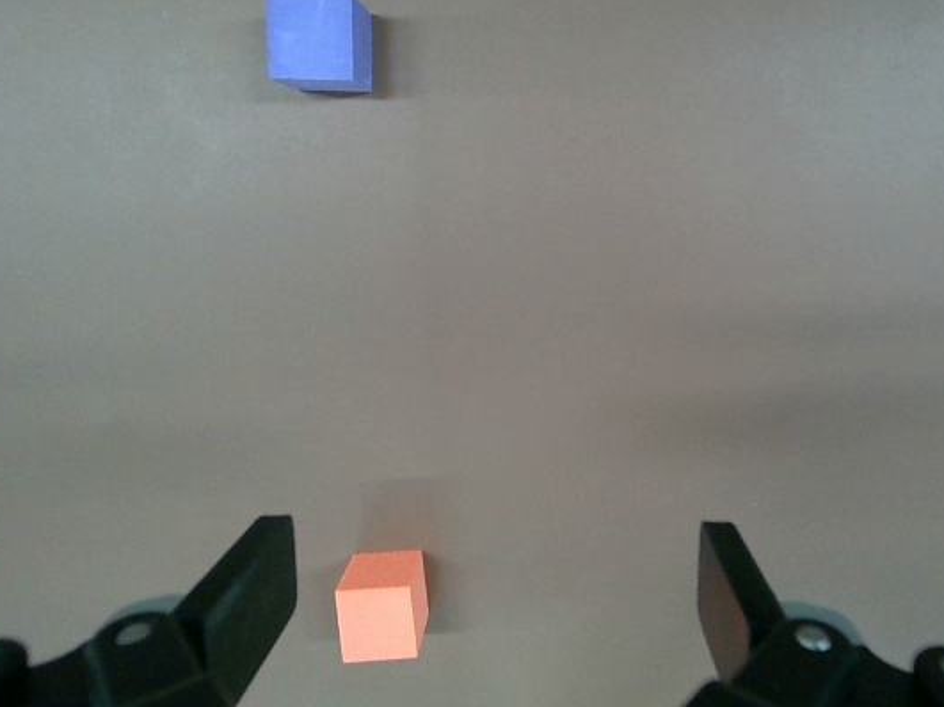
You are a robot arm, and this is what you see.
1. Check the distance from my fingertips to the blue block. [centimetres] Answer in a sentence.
The blue block lies roughly 42.5 cm from the fingertips.
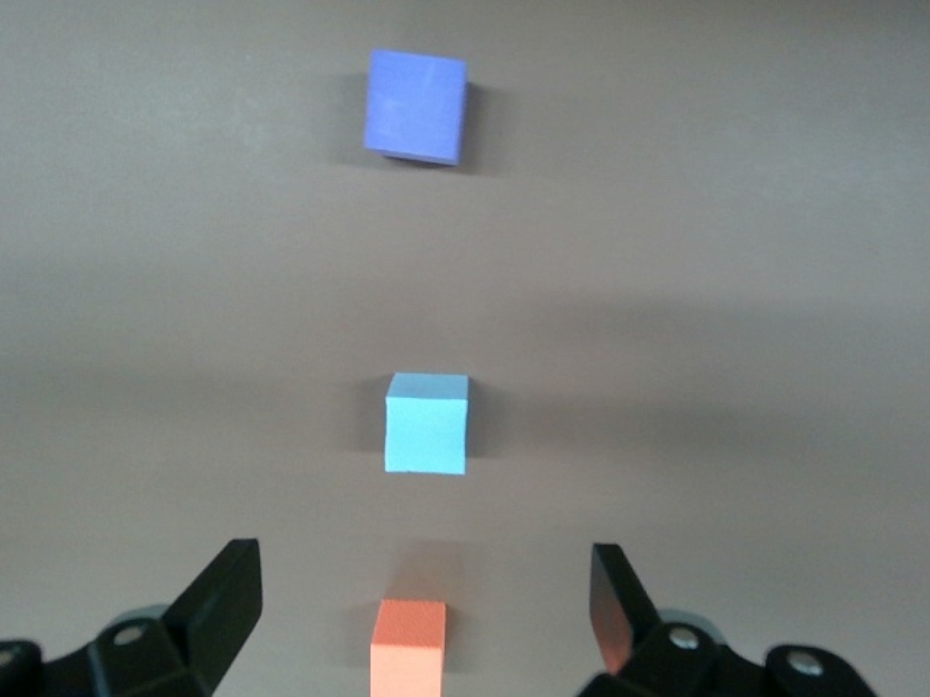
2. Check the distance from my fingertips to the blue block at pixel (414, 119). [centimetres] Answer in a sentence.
The blue block at pixel (414, 119) lies roughly 29.0 cm from the fingertips.
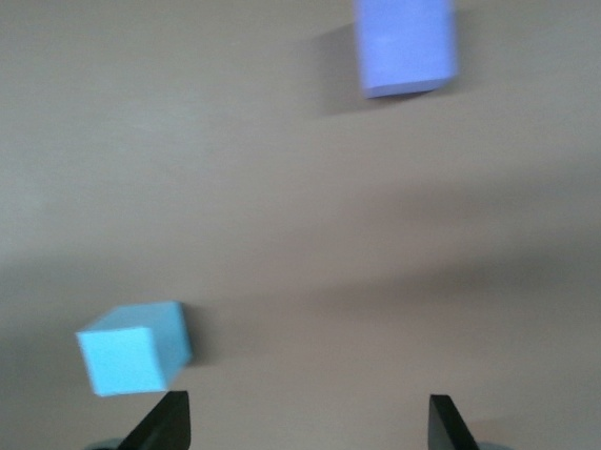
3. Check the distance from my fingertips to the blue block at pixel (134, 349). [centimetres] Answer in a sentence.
The blue block at pixel (134, 349) lies roughly 24.4 cm from the fingertips.
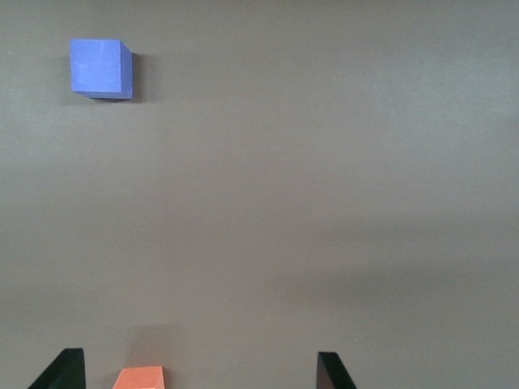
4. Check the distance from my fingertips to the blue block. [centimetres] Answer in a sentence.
The blue block lies roughly 41.2 cm from the fingertips.
